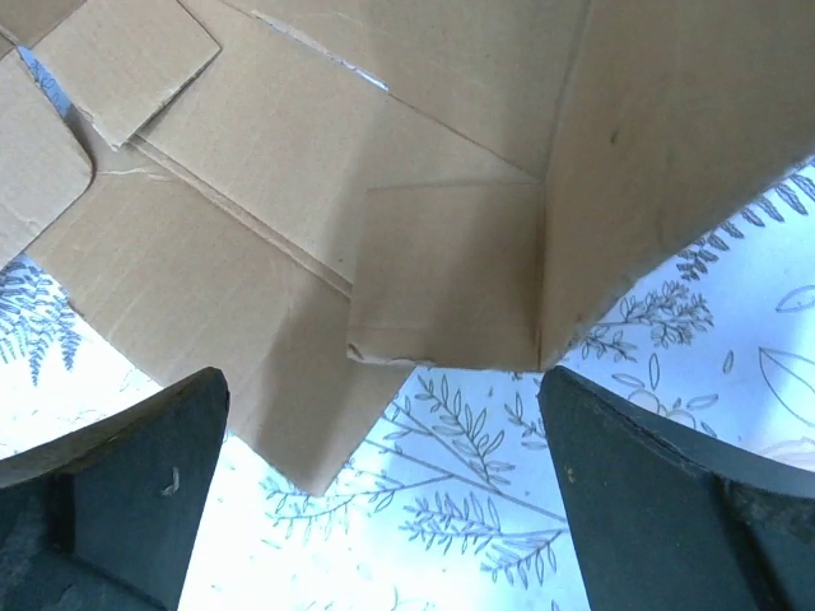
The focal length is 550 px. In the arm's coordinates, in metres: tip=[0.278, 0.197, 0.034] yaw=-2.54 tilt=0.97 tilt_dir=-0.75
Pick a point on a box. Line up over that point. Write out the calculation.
Box: at (270, 108)
Going straight down, the gripper lands at: (411, 374)
Error right in the picture ≈ -0.050 m
Error up in the picture ≈ 0.093 m
Picture right, in the arm's axes = (cos(yaw), sin(yaw)) = (cos(-2.54), sin(-2.54)) = (-0.824, -0.566)
Picture up, in the arm's axes = (-sin(yaw), cos(yaw)) = (0.566, -0.824)
Move = error right * picture right + error up * picture up = -0.050 * (-0.824, -0.566) + 0.093 * (0.566, -0.824) = (0.094, -0.048) m
New position = tip + move = (0.278, 0.197) + (0.094, -0.048) = (0.372, 0.149) m
Distance to move = sqrt(0.094^2 + (-0.048)^2) = 0.106 m
Already lined up (within 0.02 m)? 0.106 >= 0.02, so no
